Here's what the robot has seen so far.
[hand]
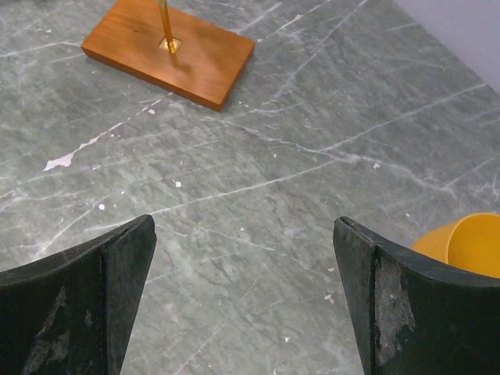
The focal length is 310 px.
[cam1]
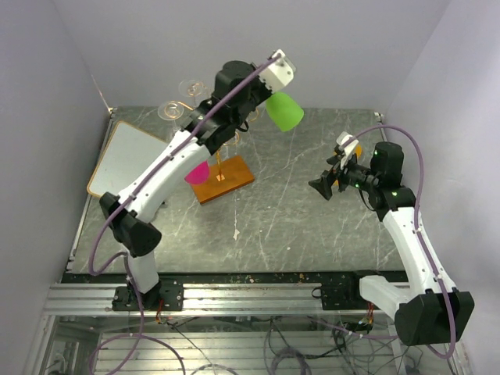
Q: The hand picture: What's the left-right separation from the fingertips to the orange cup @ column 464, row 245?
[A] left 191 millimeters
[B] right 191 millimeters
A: B
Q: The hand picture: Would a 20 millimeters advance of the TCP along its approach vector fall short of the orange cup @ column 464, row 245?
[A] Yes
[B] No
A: A
